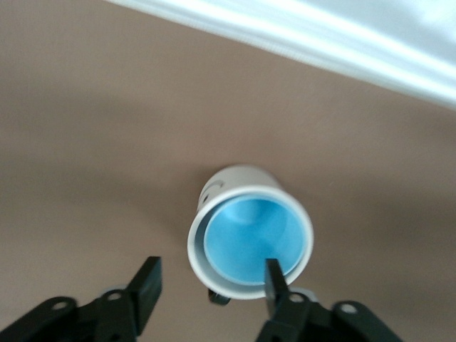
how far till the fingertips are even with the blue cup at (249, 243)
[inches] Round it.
3 in
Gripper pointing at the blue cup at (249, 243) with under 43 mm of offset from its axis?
Yes
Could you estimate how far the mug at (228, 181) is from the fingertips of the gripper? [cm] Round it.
8 cm
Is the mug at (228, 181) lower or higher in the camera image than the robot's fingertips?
Higher
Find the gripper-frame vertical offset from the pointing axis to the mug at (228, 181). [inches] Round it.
Up by 2 in
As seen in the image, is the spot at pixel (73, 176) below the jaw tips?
No
